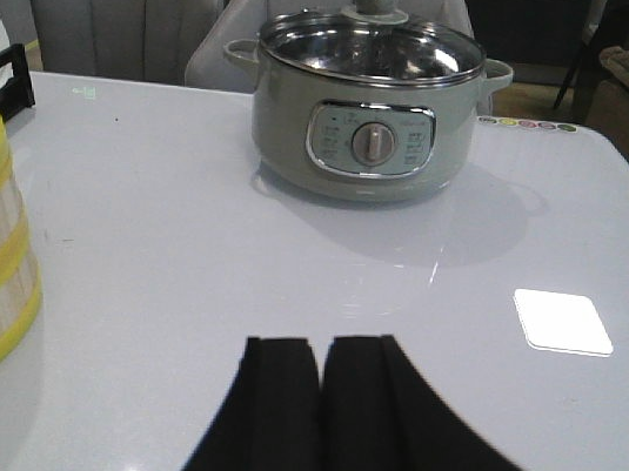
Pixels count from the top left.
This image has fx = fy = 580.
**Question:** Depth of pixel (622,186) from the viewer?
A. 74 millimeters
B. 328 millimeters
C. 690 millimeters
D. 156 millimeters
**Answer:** C.

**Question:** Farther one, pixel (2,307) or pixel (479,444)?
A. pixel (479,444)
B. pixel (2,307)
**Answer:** B.

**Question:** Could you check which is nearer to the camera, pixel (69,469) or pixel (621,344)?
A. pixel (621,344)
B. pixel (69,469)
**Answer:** B.

